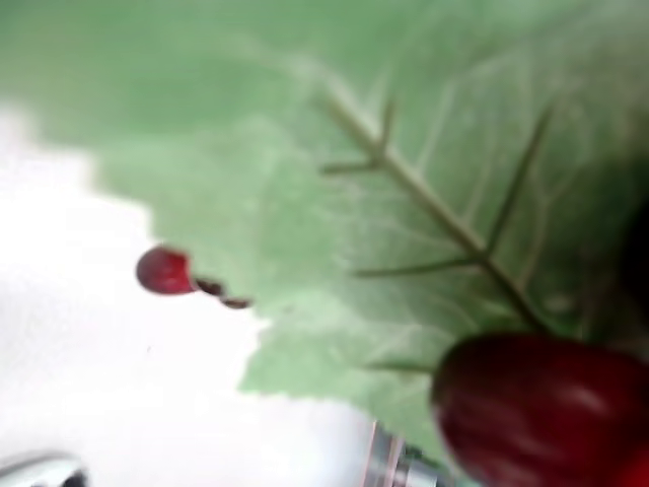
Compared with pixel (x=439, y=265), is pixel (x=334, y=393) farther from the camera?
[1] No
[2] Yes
[2] Yes
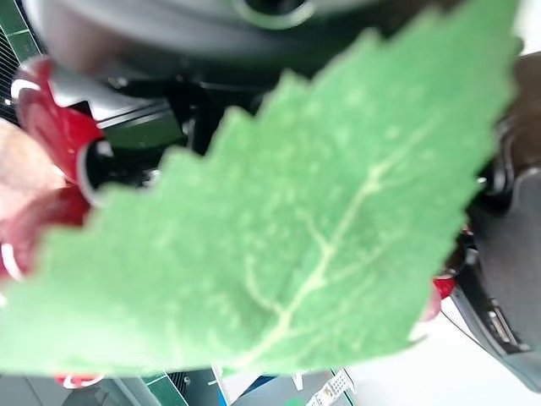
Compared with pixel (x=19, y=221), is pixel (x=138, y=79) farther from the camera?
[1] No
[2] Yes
[1] No
